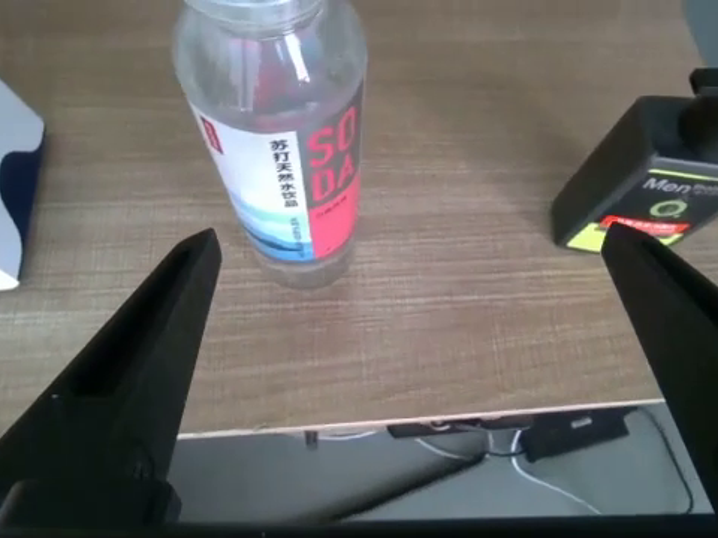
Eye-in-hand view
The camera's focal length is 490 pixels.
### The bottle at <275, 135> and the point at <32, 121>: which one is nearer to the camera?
bottle at <275, 135>

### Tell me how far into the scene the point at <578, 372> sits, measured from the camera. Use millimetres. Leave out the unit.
284

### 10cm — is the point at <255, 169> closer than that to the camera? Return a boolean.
False

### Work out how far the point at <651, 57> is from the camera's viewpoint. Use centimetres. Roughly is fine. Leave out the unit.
37

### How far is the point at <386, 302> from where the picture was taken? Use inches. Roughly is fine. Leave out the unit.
12

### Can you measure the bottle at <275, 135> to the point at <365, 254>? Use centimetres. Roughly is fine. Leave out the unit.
16

